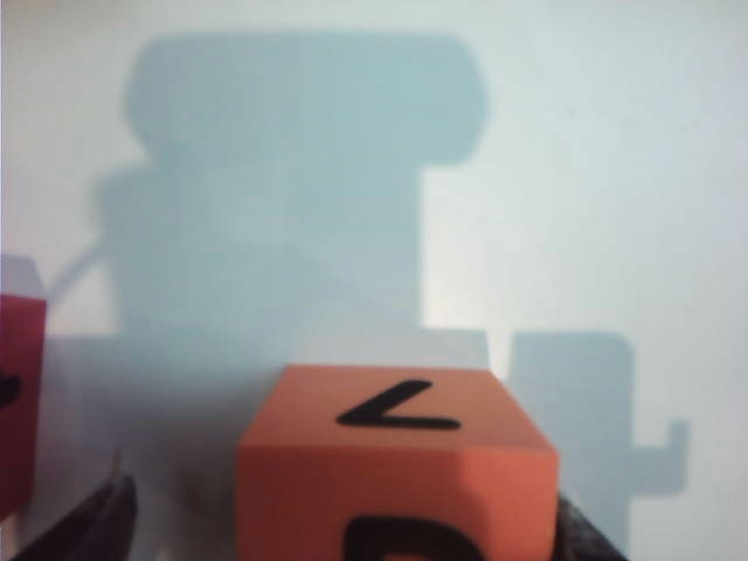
If the red block near (21, 310) were slid right in the camera's view with the gripper held still, would the two get closer? -> yes
If I put my fingers on the left side of the yellow-orange block near (367, 462), from the camera's view, are they between the yellow-orange block near (367, 462) and the red block near (21, 310)? -> yes
